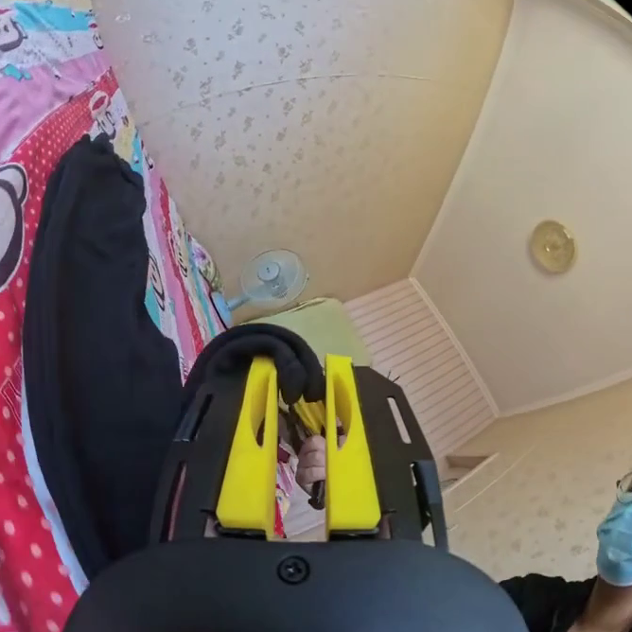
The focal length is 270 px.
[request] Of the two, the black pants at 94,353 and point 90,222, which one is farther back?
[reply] The farther one is point 90,222.
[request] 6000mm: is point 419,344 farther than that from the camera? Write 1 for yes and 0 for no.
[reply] 0
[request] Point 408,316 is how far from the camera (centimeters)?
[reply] That's 299.4cm.
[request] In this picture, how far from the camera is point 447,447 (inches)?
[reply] Approximately 94.0in.
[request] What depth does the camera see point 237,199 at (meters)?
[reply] Depth: 1.454m.
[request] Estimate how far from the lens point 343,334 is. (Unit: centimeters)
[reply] 264.6cm or so.
